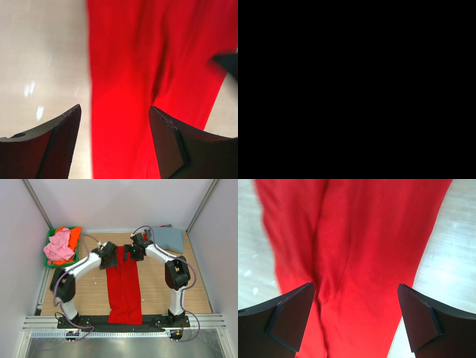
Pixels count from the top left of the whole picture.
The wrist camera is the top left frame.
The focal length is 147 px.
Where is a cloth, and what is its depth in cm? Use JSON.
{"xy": [149, 74], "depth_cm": 22.7}
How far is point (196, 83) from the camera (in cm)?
24.7
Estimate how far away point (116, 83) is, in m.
0.224
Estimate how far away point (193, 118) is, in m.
0.274
